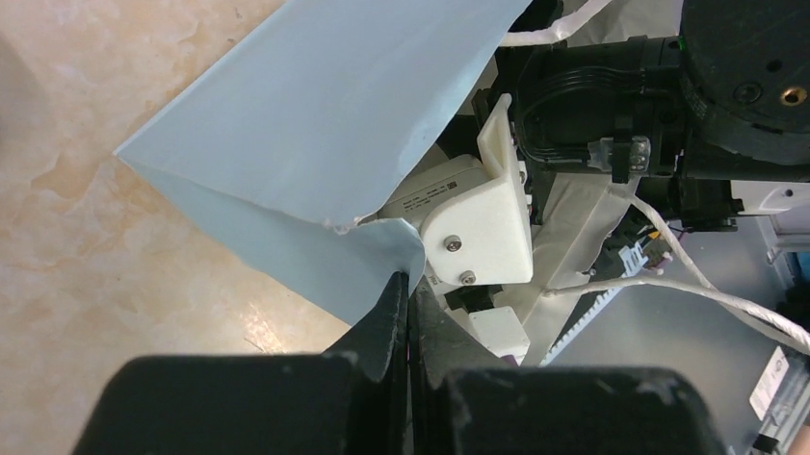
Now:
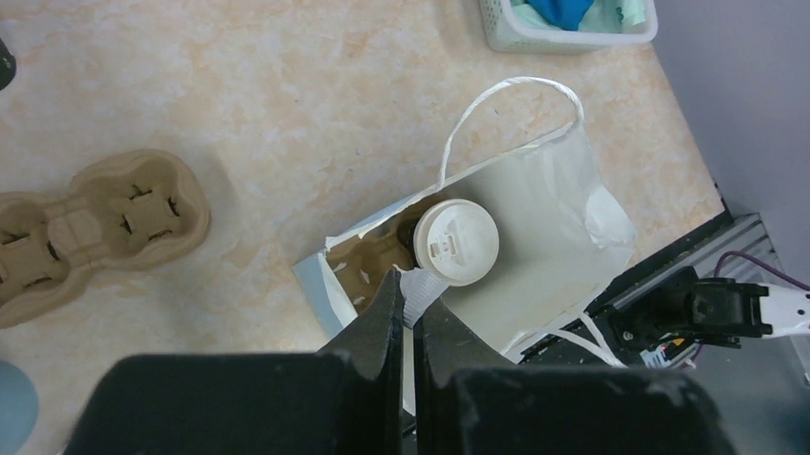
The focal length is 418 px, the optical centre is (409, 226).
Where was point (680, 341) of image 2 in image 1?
[656, 233]
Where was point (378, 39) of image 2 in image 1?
out of view
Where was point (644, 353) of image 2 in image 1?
[623, 251]
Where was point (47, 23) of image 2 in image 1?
out of view
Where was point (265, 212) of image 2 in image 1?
[98, 108]
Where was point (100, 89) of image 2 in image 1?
out of view
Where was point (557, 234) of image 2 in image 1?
hidden
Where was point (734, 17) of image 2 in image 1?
out of view
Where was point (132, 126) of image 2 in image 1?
out of view
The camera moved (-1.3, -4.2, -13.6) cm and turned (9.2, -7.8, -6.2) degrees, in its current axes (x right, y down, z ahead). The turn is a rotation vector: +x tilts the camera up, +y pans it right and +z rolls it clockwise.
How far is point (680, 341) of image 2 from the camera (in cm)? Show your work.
In image 1: (656, 233)
Lens distortion: small
Without the rotation = (656, 233) rotated by (-9.2, 7.8, 6.2) degrees = (740, 339)
Parallax in x = 740 - 680 = 60 px
Pixels from centre = 740 - 409 = 331 px
Depth = (focal length × move right - pixels from centre × move ahead) / parallax = (418 × (-1.3) - 331 × (-13.6)) / 60 = (-543.4 - (-4501.6)) / 60 = 3958.2 / 60 = 66.0 cm
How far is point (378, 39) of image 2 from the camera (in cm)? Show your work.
In image 1: out of view, so can't triangulate
Depth ≈ 56.9 cm
